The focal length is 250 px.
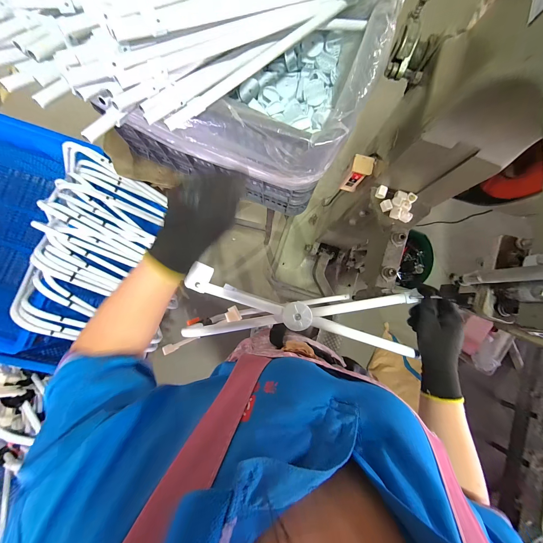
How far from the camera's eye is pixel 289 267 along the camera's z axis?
54.94 inches

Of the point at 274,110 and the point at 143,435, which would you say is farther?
the point at 274,110

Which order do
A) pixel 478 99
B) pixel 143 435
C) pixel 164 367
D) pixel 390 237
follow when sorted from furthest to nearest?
pixel 164 367, pixel 390 237, pixel 478 99, pixel 143 435

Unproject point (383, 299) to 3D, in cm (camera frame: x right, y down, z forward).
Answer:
(20.2, 5.1, 45.2)

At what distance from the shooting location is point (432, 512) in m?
0.188

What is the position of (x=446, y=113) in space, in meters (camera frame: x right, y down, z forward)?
(0.257, -0.232, 0.368)

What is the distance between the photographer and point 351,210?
2.384 feet

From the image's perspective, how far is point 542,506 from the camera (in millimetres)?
599

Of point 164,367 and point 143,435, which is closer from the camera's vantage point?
point 143,435

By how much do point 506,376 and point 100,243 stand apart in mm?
2056

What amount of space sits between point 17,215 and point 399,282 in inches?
78.22

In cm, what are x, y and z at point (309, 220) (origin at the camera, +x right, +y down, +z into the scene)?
(21.4, -29.0, 142.5)

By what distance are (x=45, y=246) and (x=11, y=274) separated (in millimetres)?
910

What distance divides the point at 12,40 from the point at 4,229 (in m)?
1.579

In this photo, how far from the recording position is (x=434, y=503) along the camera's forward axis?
0.193 metres

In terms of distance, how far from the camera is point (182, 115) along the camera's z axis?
1.294 feet

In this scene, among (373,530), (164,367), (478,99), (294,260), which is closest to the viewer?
(373,530)

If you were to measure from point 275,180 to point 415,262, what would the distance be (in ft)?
1.362

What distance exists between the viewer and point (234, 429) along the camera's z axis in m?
0.207

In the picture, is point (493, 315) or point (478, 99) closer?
point (493, 315)

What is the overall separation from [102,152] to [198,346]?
1.612 meters

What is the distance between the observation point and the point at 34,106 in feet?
5.392

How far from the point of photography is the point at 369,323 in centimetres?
171.0
